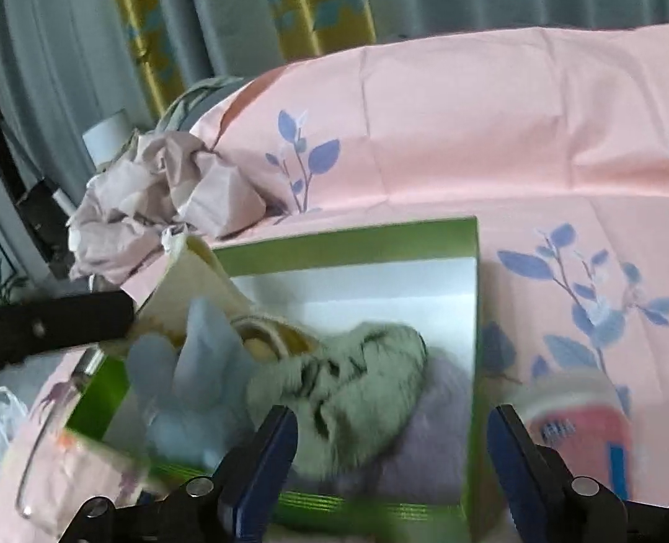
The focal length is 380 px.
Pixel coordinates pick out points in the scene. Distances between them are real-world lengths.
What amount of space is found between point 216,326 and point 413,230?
0.147 meters

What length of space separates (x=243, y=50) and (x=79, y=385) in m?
0.868

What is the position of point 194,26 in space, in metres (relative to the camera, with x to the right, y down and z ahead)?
(-0.387, -0.641, 0.804)

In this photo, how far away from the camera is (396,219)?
41.9 cm

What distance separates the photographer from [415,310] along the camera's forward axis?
0.289 meters

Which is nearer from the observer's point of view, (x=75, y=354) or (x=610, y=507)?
(x=610, y=507)

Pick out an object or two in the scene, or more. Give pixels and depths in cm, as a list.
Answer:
- lilac cloth (435, 447): 16.1 cm
- green towel (348, 391): 17.8 cm
- pink packet (578, 434): 11.9 cm

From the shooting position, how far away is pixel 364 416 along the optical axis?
167 millimetres

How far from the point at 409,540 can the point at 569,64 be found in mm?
496

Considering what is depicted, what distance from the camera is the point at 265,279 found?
33.4 cm

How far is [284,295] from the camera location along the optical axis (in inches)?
13.31

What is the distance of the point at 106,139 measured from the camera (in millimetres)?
921

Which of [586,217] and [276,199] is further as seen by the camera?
[276,199]

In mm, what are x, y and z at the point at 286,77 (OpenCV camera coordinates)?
(-80, -287, 515)

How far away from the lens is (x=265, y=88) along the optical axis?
52.6 centimetres

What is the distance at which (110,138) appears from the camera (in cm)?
92.7

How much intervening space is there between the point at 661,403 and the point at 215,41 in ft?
3.486

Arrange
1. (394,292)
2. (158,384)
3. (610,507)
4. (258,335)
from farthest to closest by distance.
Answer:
(394,292)
(258,335)
(158,384)
(610,507)
